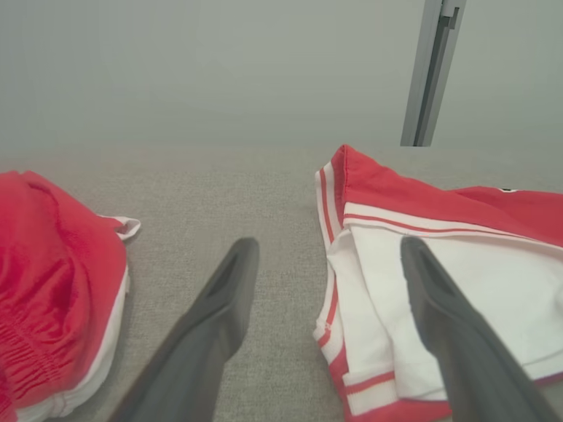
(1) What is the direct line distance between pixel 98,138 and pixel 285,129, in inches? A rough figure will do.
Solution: ~13 in.
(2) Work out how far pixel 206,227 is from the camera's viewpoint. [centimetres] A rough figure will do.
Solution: ~27 cm.
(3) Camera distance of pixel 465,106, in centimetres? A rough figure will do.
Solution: ~65 cm.
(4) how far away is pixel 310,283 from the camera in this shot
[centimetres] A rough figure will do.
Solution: ~21 cm.
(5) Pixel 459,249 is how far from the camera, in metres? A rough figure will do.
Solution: ~0.20 m.
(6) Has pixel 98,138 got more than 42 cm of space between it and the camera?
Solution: Yes.
